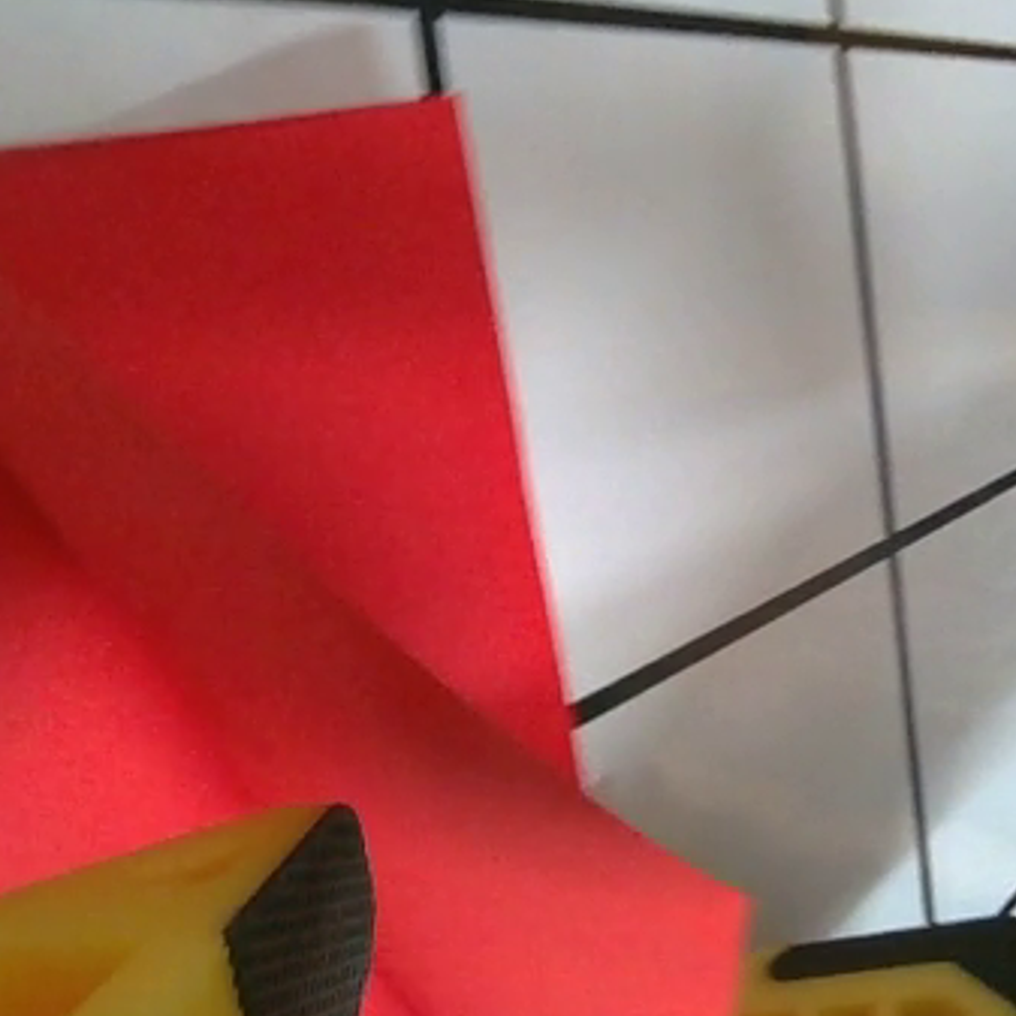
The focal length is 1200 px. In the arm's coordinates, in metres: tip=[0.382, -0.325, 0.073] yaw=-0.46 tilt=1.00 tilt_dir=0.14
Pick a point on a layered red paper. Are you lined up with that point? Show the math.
Layered red paper: pixel (131, 544)
Where the gripper would land, going straight down: (311, 762)
Gap right in the image: about -0.020 m
Gap up in the image: about 0.024 m
Image right, in the arm's axes = (cos(yaw), sin(yaw)) = (cos(-0.46), sin(-0.46)) = (0.896, -0.444)
Image up, in the arm's axes = (-sin(yaw), cos(yaw)) = (0.444, 0.896)
Move = gap right * image right + gap up * image up = -0.020 * (0.896, -0.444) + 0.024 * (0.444, 0.896) = (-0.007, 0.030) m
Target = tip + move = (0.382, -0.325) + (-0.007, 0.030) = (0.375, -0.295) m
Distance to move = sqrt((-0.007)^2 + 0.030^2) = 0.031 m
Lined up (within 0.02 m)? 0.031 >= 0.02, so no
